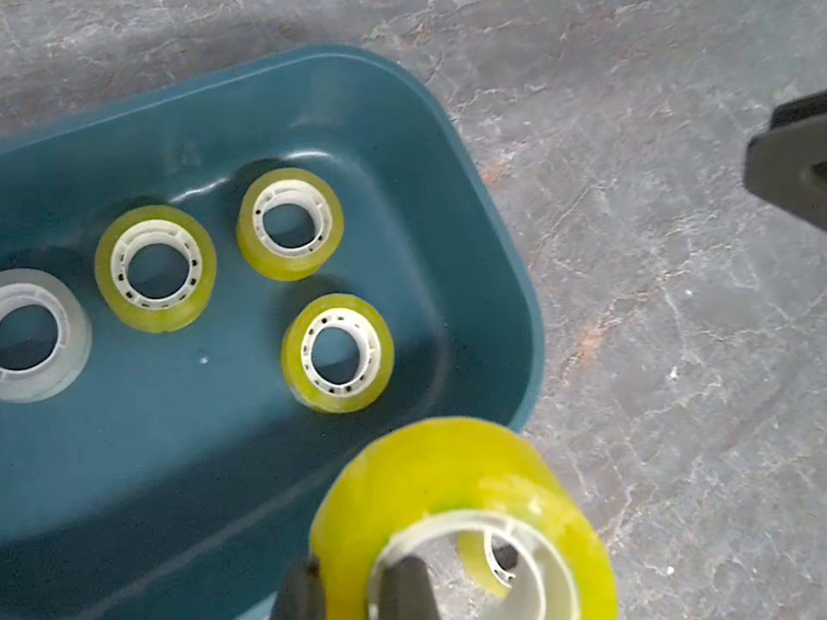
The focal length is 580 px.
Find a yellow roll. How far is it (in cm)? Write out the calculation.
Position in the image: (288, 186)
Endpoints: (272, 278), (308, 172)
Span in pixels = √((308 - 272)² + (278 - 172)²) = 112 px
Physical span ≈ 4.9 cm
Distance = focal length · physical span / span in pixels = 580 · 4.9 / 112 = 25.4 cm
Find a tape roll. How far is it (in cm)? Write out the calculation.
Position in the image: (151, 226)
Endpoints: (155, 205), (155, 332)
Span in pixels = 332 - 205 = 127 px
Physical span ≈ 5.0 cm
Distance = focal length · physical span / span in pixels = 580 · 5.0 / 127 = 22.8 cm
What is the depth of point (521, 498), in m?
0.090
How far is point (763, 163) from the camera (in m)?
0.159
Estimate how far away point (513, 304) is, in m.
0.235
